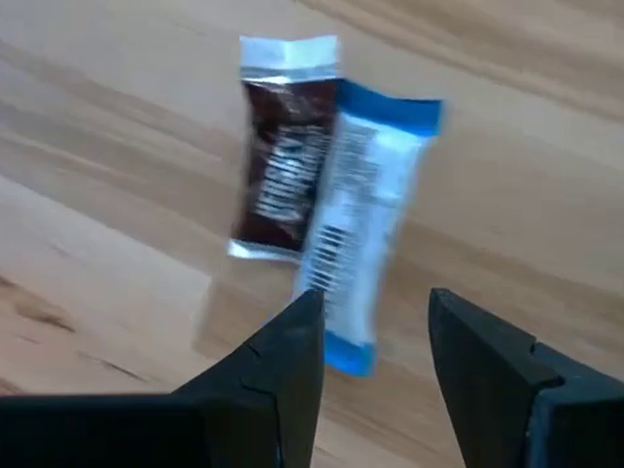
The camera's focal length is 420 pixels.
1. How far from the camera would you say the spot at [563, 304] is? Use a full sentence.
The spot at [563, 304] sits 13.2 cm from the camera.
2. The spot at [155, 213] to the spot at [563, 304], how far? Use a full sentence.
The distance separating the spot at [155, 213] and the spot at [563, 304] is roughly 15.2 cm.
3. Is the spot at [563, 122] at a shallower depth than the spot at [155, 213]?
yep
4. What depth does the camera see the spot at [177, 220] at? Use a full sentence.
The picture puts the spot at [177, 220] at a depth of 16.9 cm.
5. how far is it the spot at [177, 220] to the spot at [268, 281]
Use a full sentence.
Measured point to point, the spot at [177, 220] and the spot at [268, 281] are 4.4 cm apart.
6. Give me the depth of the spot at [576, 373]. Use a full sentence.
Seen from the camera, the spot at [576, 373] lies at a depth of 6.1 cm.
